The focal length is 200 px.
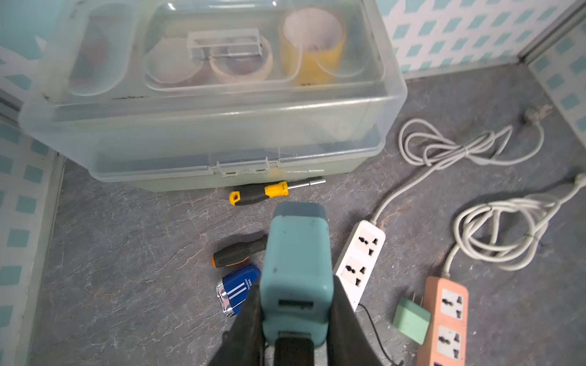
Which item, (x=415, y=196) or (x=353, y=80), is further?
(x=415, y=196)

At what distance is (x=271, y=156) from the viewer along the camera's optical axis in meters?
0.286

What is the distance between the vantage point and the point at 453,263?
36.8cm

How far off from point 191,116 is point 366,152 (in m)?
0.233

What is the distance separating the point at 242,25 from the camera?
0.809 feet

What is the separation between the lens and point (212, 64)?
0.740 feet

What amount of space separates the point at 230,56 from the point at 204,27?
0.171 feet

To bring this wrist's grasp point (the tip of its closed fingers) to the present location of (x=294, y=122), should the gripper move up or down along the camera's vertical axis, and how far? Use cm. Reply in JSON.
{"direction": "up", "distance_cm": 10.9}

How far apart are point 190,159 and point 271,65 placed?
0.147 m

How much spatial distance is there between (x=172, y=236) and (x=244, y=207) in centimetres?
13.5

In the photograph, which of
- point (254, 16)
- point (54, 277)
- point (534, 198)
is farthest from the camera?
point (534, 198)

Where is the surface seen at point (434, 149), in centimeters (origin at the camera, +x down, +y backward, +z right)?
(-5.8, -44.1, 30.0)

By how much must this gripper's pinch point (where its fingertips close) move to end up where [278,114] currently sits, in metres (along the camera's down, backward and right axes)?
(-0.113, -0.120, -0.018)

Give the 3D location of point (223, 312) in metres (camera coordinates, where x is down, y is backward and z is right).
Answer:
(0.205, -0.332, -0.117)

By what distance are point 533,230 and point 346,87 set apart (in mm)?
410

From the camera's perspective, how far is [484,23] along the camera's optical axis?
0.466 meters

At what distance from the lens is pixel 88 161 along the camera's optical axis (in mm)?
239

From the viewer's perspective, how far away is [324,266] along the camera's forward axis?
80 mm

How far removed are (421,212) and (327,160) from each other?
238 mm

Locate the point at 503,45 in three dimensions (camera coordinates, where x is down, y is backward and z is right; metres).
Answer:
(-0.325, -0.537, 0.547)

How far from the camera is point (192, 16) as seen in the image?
246mm

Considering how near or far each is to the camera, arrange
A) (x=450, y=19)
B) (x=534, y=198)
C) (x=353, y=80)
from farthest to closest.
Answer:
(x=450, y=19)
(x=534, y=198)
(x=353, y=80)

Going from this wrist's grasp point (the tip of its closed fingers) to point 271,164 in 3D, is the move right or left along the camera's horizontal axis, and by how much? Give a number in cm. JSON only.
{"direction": "left", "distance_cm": 3.4}

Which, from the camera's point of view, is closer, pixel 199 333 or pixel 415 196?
pixel 199 333

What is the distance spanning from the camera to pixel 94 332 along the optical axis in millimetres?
319

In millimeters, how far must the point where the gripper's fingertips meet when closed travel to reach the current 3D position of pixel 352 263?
268

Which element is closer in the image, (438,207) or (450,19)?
(438,207)
